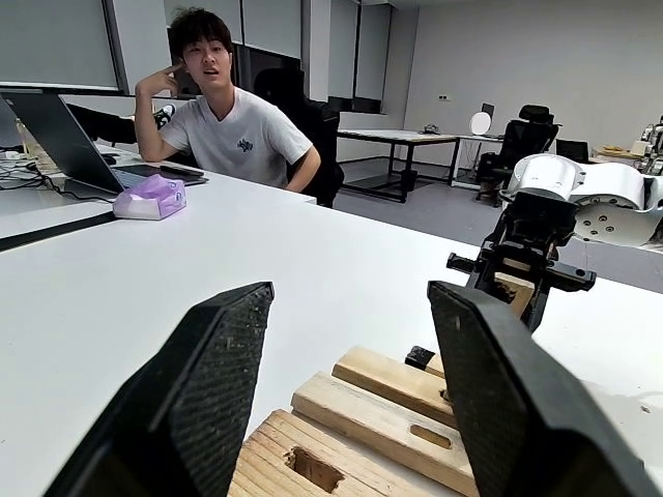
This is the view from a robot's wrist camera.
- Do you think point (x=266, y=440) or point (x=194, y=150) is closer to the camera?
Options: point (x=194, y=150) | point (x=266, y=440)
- point (x=266, y=440)
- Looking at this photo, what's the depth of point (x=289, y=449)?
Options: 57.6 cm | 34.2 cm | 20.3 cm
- 20.3 cm
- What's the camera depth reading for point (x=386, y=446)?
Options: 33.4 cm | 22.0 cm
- 22.0 cm
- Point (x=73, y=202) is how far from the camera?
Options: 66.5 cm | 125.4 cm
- 66.5 cm
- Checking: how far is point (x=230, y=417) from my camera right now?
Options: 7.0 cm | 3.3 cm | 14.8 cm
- 7.0 cm
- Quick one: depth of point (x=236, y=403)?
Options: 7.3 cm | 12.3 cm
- 7.3 cm
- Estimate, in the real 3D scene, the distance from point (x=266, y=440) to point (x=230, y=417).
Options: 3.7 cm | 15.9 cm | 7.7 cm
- 15.9 cm
